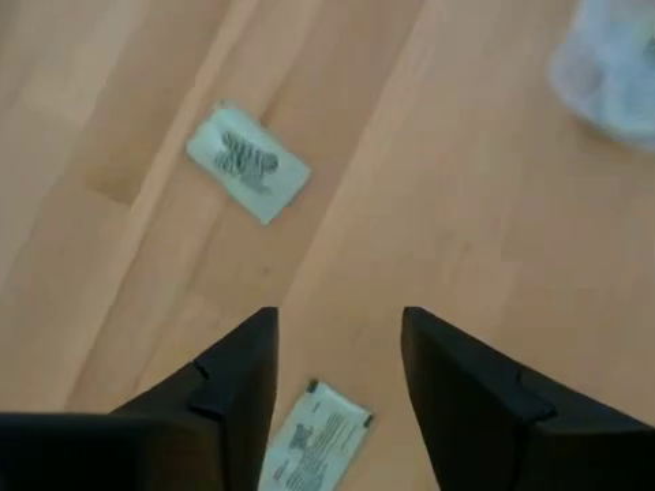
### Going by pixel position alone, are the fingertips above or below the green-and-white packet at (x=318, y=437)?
Above.

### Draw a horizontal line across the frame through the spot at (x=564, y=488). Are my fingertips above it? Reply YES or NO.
YES.

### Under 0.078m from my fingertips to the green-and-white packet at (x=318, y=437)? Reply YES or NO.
NO.

